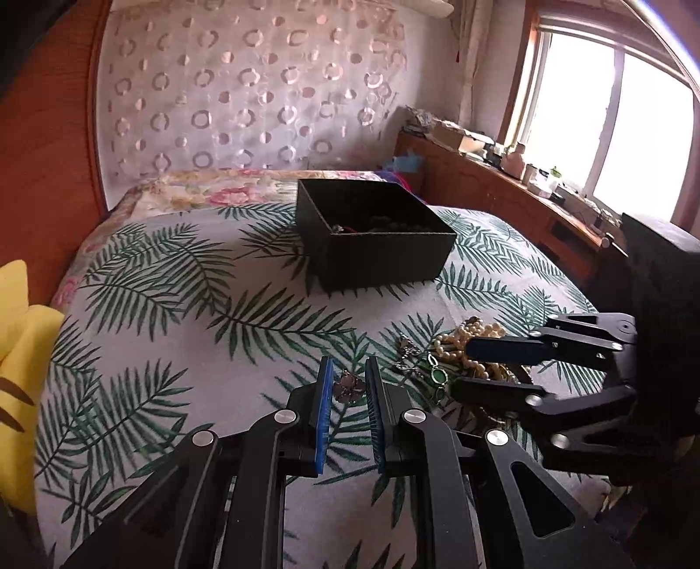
Prompt: What depth would a depth sensor at the camera report for point (380,134) (cm)?
Response: Approx. 193.4 cm

Prompt: If you measured straight from the bed @ (184,307) to point (135,176) with a ruler, what would you get (cm)?
Response: Approx. 211.4 cm

Prompt: What's the range from the camera to the bed @ (184,307) (cm)?
Response: Approx. 18.9 cm

Prompt: Which sits closer to the camera, the box @ (372,237) or the small flower-shaped brooch @ (349,388), in this frame?
Response: The small flower-shaped brooch

Prompt: Find the distance between point (220,341) and the camera. Measure in cm.
Response: Approx. 17.4 cm

Prompt: What's the range from the camera to point (143,246) (cm)?
Response: Approx. 23.7 cm

Prompt: Give the depth of point (373,250) relative to the camera. Measure in cm.
Response: Approx. 21.4 cm

